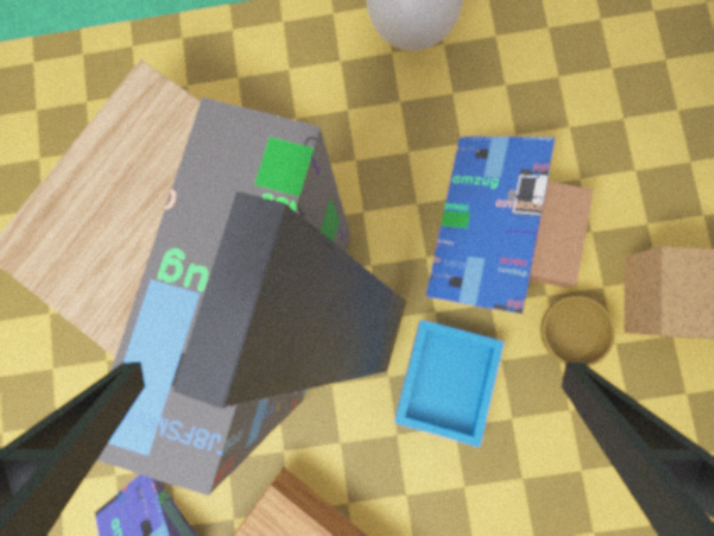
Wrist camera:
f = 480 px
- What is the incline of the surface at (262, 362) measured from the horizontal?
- 79 degrees
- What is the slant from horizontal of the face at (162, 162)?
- 0 degrees
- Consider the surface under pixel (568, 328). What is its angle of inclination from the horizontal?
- 0 degrees
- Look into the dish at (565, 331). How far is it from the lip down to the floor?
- 1.4 centimeters
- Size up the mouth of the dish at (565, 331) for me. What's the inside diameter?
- 4.8 centimeters
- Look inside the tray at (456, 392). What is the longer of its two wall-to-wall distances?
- 6.5 centimeters
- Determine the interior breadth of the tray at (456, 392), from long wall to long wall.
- 5.1 centimeters
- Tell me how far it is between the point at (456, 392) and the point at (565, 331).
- 9.4 centimeters
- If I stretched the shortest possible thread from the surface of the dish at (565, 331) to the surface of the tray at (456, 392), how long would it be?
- 2.8 centimeters
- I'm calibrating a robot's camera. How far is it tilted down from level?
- 83 degrees
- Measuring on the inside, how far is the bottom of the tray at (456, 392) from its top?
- 1.2 centimeters
